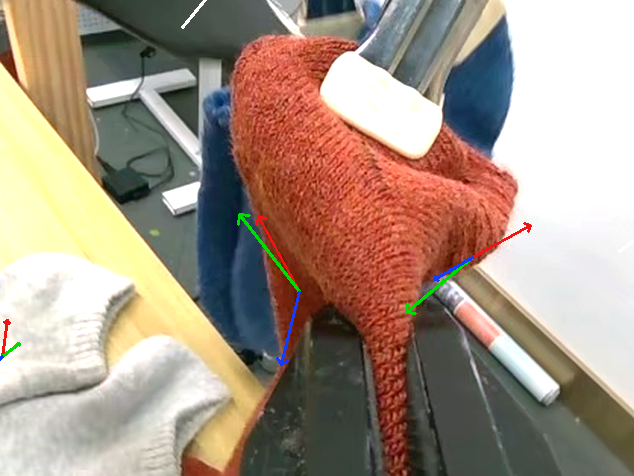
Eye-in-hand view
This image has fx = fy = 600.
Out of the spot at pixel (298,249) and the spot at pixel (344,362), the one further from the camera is the spot at pixel (298,249).
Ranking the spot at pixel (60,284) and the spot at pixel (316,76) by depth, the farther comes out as the spot at pixel (60,284).
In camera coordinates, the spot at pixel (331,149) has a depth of 89 mm.
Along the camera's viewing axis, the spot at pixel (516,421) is 65 mm out.
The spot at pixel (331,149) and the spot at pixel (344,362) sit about 34 mm from each other.
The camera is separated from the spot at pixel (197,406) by 276 mm.
